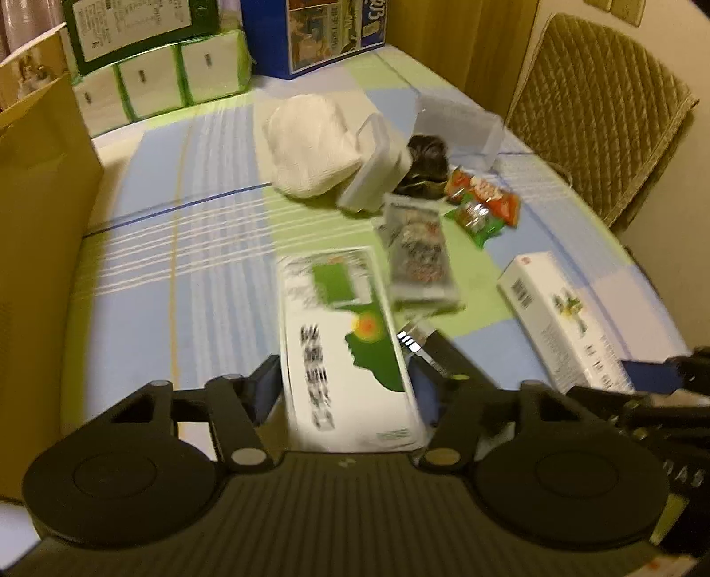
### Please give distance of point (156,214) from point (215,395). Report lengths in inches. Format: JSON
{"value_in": 8.8}

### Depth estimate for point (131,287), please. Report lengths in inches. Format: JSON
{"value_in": 8.0}

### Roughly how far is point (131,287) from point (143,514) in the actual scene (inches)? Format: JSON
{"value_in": 8.3}

